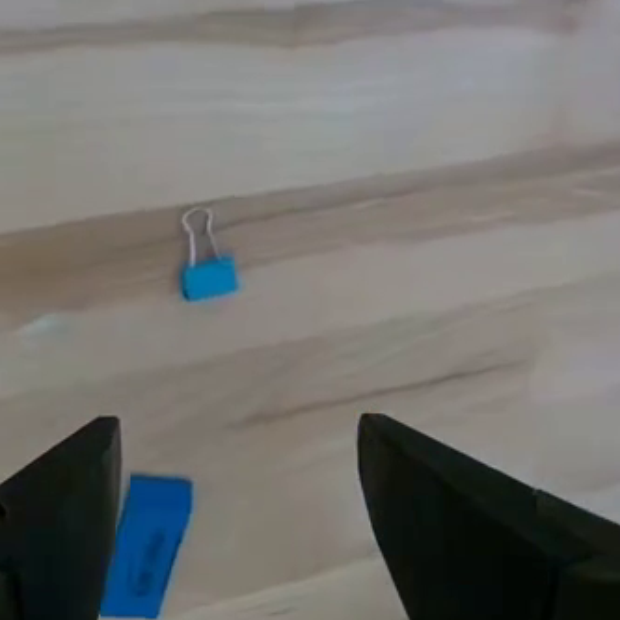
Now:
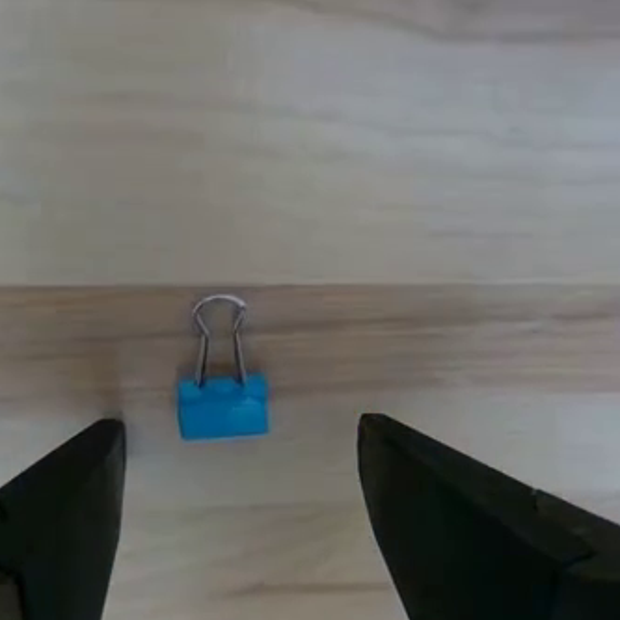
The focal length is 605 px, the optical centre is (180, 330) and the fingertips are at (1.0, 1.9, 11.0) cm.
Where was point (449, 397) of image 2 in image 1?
[343, 251]
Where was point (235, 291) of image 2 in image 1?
[205, 205]
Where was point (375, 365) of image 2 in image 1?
[296, 238]
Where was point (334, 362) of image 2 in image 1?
[271, 240]
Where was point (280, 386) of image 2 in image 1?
[243, 261]
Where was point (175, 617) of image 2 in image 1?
[201, 450]
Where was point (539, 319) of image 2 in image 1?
[378, 197]
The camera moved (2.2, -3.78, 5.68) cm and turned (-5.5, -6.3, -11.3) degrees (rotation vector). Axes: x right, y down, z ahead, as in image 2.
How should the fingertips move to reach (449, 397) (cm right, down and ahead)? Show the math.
Same point in image 1: (343, 251)
Lens distortion: small
With the camera's turn undone = (343, 251) rotated by (5.5, 6.3, 11.3) degrees = (439, 229)
Disparity in y = 229 − 397 = -168 px
Pixels from centre = 229 − 330 = -101 px
Depth = (focal length × move down − pixels from centre × move ahead) / disparity = (605 × (-3.78) − (-101) × 5.68) / (-168) = (-2286.9 − (-573.68)) / (-168) = -1713.22 / (-168) = 10.2 cm
Right of the camera = (x − centre x) × depth / focal length = (449 − 180) × 10.2 / 605 = 4.5 cm
Down from the camera = (y − centre y) × depth / focal length = (397 − 330) × 10.2 / 605 = 1.1 cm
From the fingertips = (right, down, depth) − fingertips = (4.5, 1.1, 10.2) − (1.0, 1.9, 11.0) = (3.5, -0.8, -0.8) cm
Would the fingertips close on that exact spot? maybe
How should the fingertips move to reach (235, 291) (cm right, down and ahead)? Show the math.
Same point in image 1: (205, 205)
Lens distortion: small
With the camera's turn undone = (205, 205) rotated by (5.5, 6.3, 11.3) degrees = (304, 156)
Disparity in y = 156 − 291 = -135 px
Pixels from centre = 156 − 330 = -174 px
Depth = (focal length × move down − pixels from centre × move ahead) / disparity = (605 × (-3.78) − (-174) × 5.68) / (-135) = (-2286.9 − (-988.32)) / (-135) = -1298.58 / (-135) = 9.6 cm
Right of the camera = (x − centre x) × depth / focal length = (235 − 180) × 9.6 / 605 = 0.9 cm
Down from the camera = (y − centre y) × depth / focal length = (291 − 330) × 9.6 / 605 = -0.6 cm
From the fingertips = (right, down, depth) − fingertips = (0.9, -0.6, 9.6) − (1.0, 1.9, 11.0) = (-0.1, -2.5, -1.4) cm
Would the fingertips close on that exact spot? no
